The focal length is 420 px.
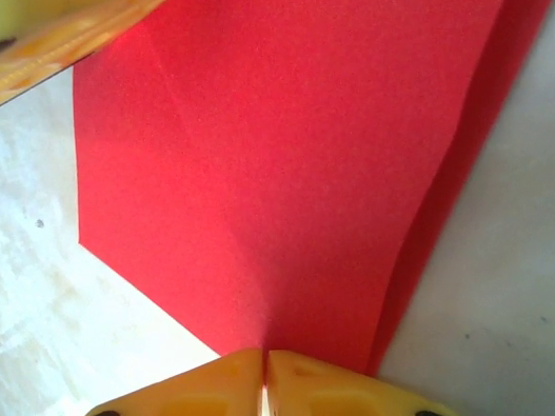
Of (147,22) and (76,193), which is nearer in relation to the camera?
(147,22)

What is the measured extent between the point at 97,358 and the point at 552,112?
0.145 m

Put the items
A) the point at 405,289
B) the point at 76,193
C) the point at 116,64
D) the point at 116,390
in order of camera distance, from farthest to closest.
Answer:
the point at 116,390 > the point at 76,193 > the point at 116,64 > the point at 405,289

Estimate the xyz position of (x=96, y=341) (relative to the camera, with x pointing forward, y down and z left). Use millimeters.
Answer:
(136, 45, 61)

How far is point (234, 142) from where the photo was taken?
7.8 cm

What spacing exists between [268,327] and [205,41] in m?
0.057

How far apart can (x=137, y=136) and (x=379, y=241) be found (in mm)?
59

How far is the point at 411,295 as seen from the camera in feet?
0.216

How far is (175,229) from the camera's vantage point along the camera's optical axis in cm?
9.5

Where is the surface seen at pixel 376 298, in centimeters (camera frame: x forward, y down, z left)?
(7.0, 1.5, -1.7)

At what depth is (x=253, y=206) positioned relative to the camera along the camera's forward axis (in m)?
0.080

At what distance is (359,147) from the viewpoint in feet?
0.209

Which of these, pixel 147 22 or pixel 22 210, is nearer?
pixel 147 22

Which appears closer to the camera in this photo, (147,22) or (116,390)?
(147,22)

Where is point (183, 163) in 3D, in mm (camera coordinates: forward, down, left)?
(87, -9, 20)

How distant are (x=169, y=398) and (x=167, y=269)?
38 mm

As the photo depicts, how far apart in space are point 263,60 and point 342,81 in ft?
0.049

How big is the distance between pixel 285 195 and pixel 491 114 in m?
0.035

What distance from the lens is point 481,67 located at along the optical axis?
5.1 centimetres

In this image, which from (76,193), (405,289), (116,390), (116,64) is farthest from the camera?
(116,390)

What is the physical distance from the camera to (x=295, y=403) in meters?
0.066

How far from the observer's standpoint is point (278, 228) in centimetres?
7.8

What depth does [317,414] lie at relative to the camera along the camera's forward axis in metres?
0.071
